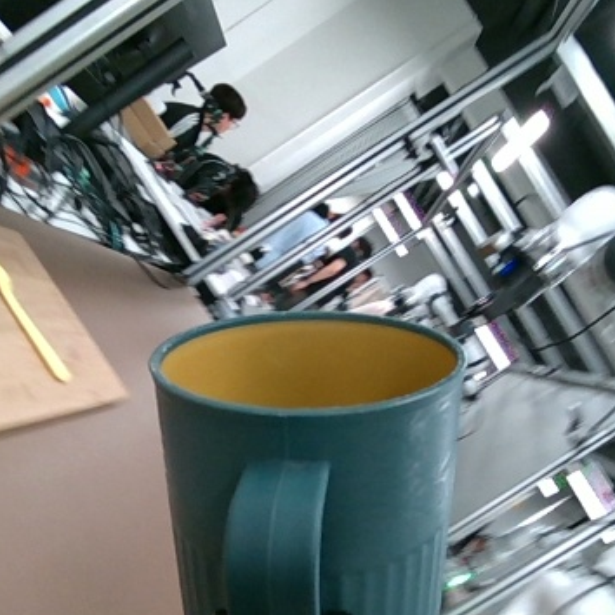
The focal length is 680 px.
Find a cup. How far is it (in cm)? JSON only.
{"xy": [308, 423], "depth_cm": 13.3}
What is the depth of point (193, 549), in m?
0.154
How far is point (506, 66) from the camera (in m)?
1.725
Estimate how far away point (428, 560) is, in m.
0.156
